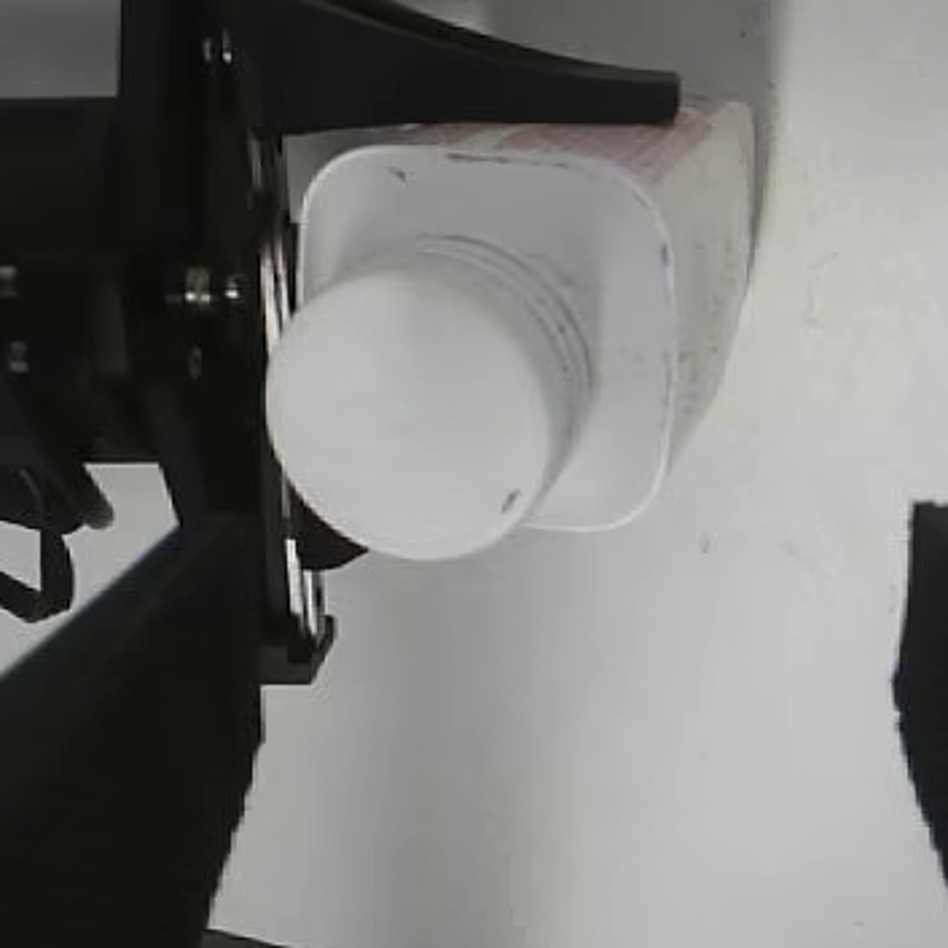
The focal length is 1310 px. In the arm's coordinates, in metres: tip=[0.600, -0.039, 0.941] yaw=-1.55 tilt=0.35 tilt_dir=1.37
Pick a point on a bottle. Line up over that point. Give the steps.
Bottle: pixel (500, 353)
Where the gripper would land: (834, 199)
Error right in the image ≈ -0.024 m
Error up in the image ≈ 0.007 m, ignoring height (the point only appears below the landing spot because of the viewpoint)
Image right, in the arm's axes = (cos(yaw), sin(yaw)) = (cos(-1.55), sin(-1.55)) = (0.021, -1.000)
Image up, in the arm's axes = (-sin(yaw), cos(yaw)) = (1.000, 0.021)
Move = error right × image right + error up × image up = -0.024 × (0.021, -1.000) + 0.007 × (1.000, 0.021) = (0.006, 0.024) m
New position = tip + move = (0.600, -0.039) + (0.006, 0.024) = (0.606, -0.015) m
Length of the move = √(0.006² + 0.024²) = 0.025 m
Already lined up (within 0.02 m)? 0.025 ≥ 0.02, so no
